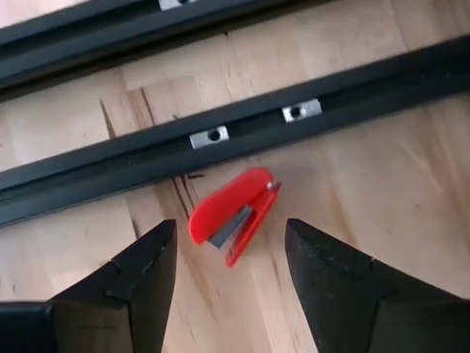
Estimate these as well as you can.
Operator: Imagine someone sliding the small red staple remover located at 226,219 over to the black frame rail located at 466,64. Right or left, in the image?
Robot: right
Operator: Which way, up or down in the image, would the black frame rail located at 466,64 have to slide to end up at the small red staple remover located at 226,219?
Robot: down
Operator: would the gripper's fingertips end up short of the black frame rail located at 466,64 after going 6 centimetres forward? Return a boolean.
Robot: false
